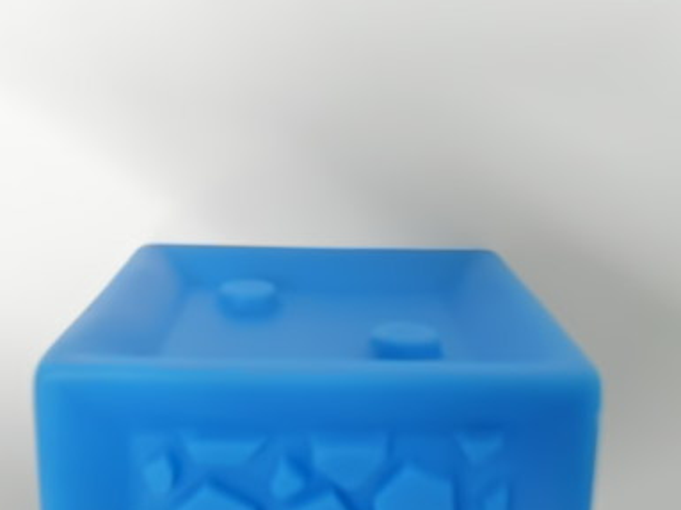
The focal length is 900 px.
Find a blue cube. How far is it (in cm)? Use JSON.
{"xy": [317, 459], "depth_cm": 8.9}
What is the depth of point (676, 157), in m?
0.129
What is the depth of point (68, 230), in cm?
13.3
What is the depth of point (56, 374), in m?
0.085
